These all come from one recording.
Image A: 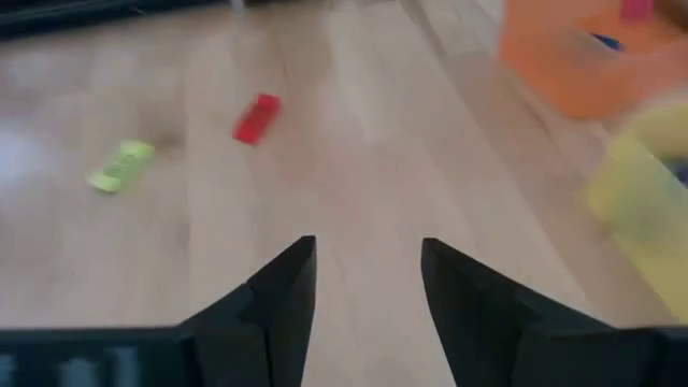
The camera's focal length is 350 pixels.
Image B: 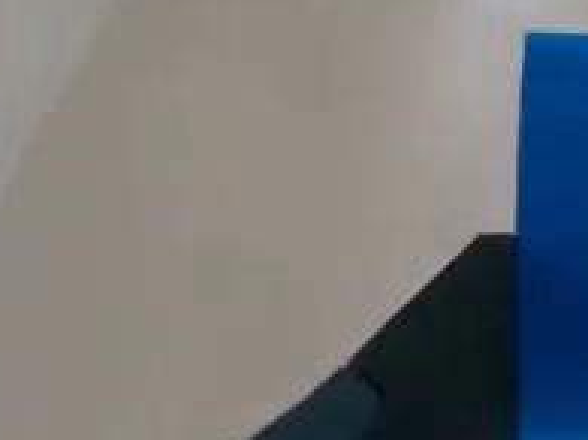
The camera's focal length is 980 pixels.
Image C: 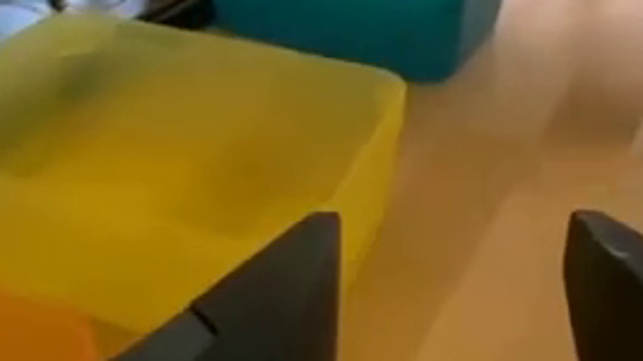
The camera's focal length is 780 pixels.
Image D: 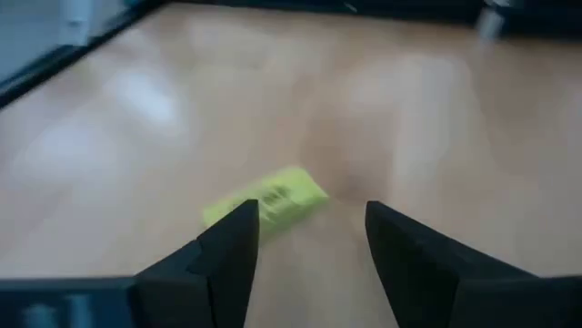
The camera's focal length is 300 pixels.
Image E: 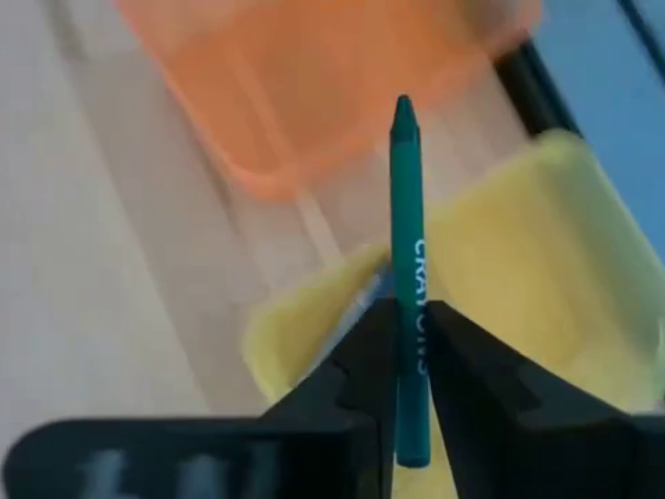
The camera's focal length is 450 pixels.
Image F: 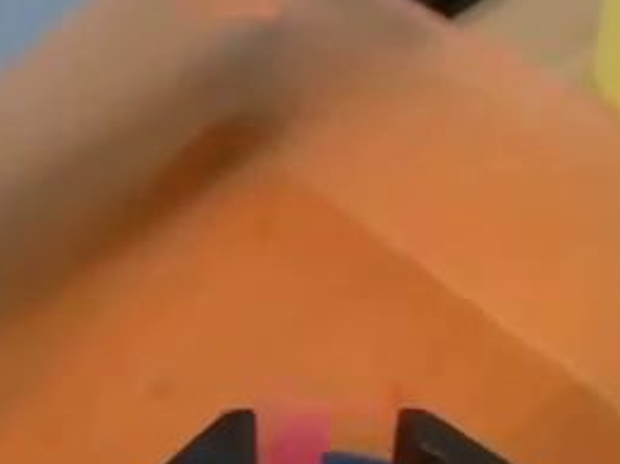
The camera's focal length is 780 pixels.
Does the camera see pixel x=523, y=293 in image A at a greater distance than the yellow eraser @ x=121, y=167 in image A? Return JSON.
{"estimate": false}
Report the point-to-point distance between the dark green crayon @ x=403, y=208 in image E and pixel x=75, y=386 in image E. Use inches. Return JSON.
{"estimate_in": 7.7}
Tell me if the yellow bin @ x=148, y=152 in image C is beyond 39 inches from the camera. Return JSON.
{"estimate": false}
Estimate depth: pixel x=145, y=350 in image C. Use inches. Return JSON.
{"estimate_in": 2.8}
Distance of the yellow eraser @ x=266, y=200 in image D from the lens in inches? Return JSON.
{"estimate_in": 4.6}
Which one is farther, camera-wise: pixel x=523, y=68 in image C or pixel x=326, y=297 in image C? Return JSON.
{"estimate": "pixel x=523, y=68 in image C"}
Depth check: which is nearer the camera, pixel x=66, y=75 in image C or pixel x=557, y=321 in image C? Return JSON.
{"estimate": "pixel x=557, y=321 in image C"}
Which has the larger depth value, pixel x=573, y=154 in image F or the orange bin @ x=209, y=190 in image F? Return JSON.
{"estimate": "orange bin @ x=209, y=190 in image F"}
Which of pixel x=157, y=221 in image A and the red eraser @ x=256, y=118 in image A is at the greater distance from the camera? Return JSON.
{"estimate": "red eraser @ x=256, y=118 in image A"}
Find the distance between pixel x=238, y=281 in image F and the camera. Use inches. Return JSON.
{"estimate_in": 7.6}
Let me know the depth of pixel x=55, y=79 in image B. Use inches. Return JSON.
{"estimate_in": 10.3}
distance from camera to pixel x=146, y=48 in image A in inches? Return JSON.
{"estimate_in": 13.8}
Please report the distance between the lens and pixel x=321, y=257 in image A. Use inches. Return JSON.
{"estimate_in": 9.1}
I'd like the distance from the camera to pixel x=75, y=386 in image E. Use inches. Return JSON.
{"estimate_in": 8.6}
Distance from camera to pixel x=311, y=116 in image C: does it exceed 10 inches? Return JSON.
{"estimate": true}
